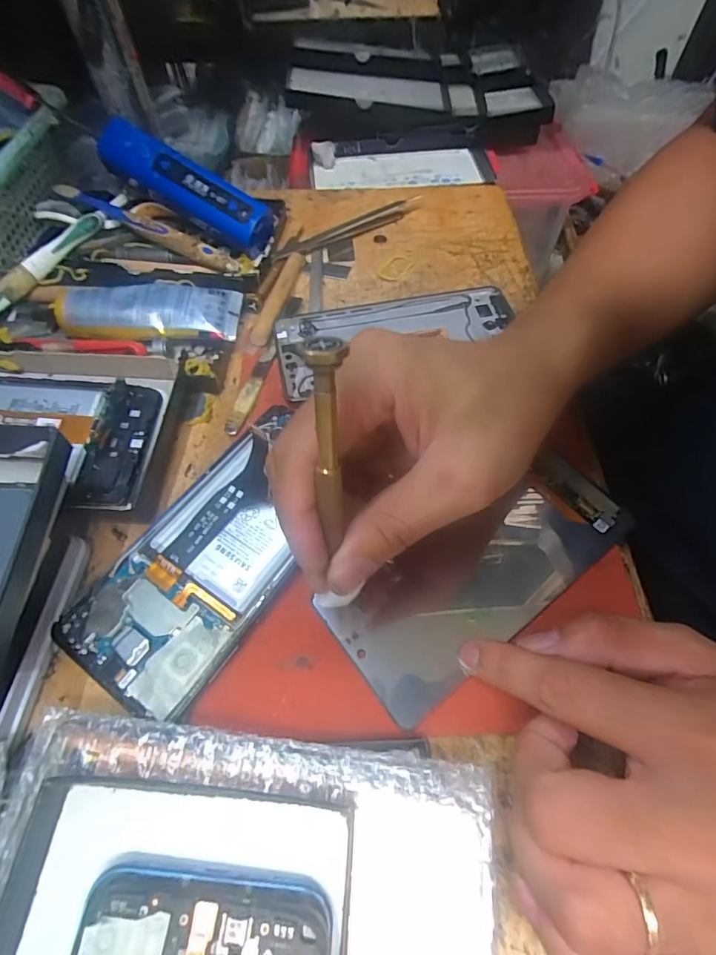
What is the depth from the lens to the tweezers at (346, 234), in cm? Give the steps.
Opposite edges: (272, 258), (419, 203)
Physical size across the line of sight ≈ 13.0 cm
Size in pixels = √((419 - 272)² + (258 - 203)²) = 157 px
Focal length ≈ 460 px
Distance from the camera = focal length × physical size / size in pixels = 460 × 13.0 / 157 = 38.1 cm
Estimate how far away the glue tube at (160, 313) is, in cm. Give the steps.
Opposite edges: (52, 309), (242, 311)
Physical size across the line of sight ≈ 12.4 cm
Size in pixels = √((242 - 52)² + (311 - 309)²) = 190 px
Distance from the camera = focal length × physical size / size in pixels = 460 × 12.4 / 190 = 30.0 cm
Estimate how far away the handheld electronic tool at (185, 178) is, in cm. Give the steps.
Opposite edges: (99, 135), (269, 240)
Physical size across the line of sight ≈ 15.2 cm
Size in pixels = √((269 - 99)² + (240 - 135)²) = 200 px
Distance from the camera = focal length × physical size / size in pixels = 460 × 15.2 / 200 = 35.0 cm
